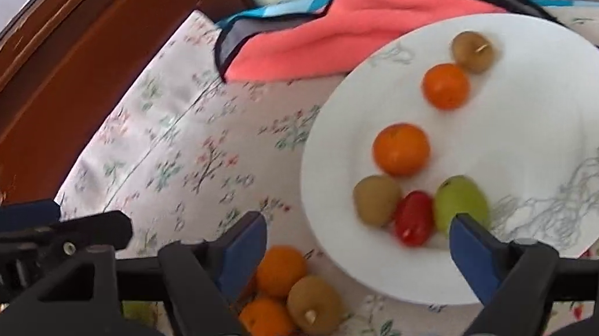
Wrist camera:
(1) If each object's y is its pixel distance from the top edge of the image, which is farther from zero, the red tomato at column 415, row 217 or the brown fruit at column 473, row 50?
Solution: the red tomato
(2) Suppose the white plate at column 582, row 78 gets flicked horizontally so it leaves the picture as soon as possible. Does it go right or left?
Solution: right
